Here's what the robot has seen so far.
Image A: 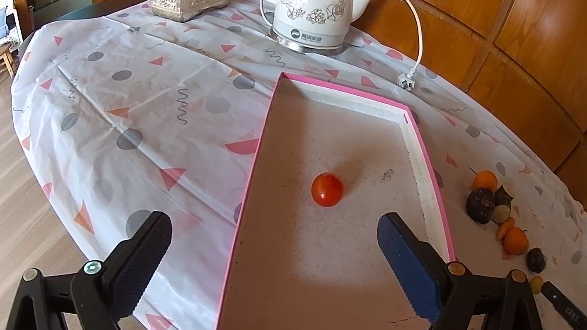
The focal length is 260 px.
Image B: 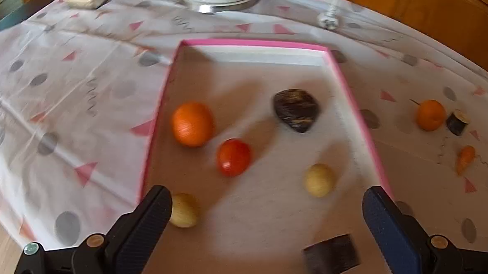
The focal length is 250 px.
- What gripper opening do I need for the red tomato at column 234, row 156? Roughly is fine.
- Probably around 0.03m.
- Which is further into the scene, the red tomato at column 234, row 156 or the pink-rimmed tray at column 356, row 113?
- That would be the pink-rimmed tray.
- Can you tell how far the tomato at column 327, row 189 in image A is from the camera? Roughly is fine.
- It's roughly 0.21m from the lens.
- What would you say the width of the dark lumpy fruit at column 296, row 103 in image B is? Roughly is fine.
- Best guess: 0.05m.
